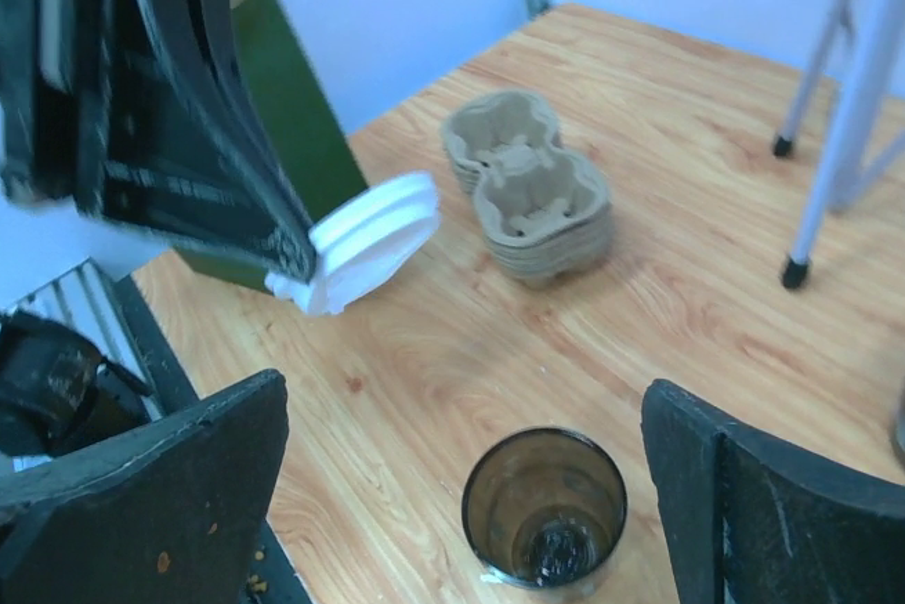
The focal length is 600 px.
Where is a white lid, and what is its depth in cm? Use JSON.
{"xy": [369, 235], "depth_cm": 23.9}
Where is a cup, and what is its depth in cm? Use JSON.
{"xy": [543, 501], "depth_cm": 39.7}
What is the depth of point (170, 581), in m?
0.10
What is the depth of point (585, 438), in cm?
33.2
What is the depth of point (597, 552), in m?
0.38
